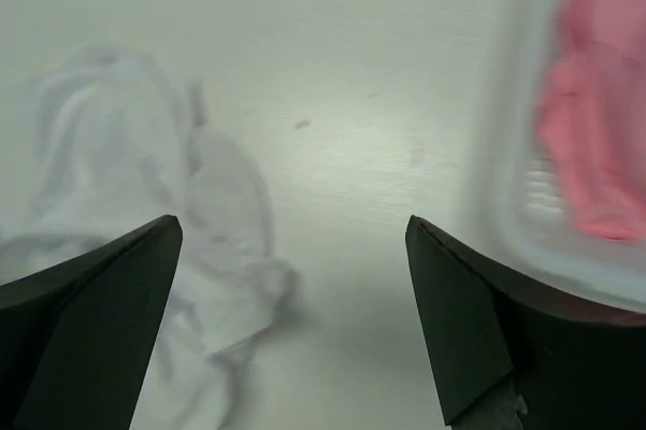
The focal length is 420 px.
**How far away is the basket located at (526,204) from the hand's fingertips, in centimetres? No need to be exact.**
28 centimetres.

